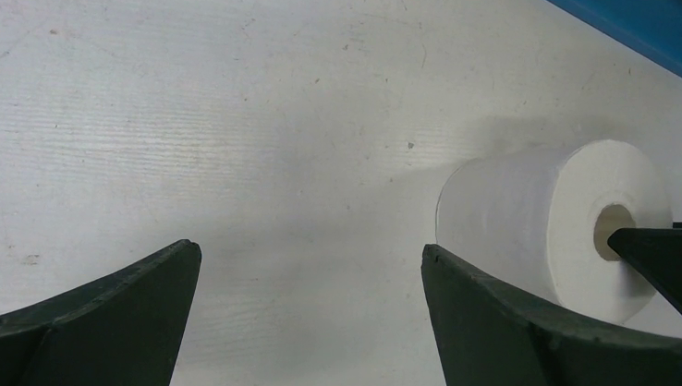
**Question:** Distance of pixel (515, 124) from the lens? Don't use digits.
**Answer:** Fourteen inches.

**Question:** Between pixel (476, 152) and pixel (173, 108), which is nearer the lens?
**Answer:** Pixel (173, 108).

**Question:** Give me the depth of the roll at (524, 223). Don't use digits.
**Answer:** Nine inches.

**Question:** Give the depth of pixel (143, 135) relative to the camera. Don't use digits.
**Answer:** Nine inches.

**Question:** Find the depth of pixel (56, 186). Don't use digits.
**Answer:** Nine inches.

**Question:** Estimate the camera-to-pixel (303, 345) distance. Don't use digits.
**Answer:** Eleven inches.

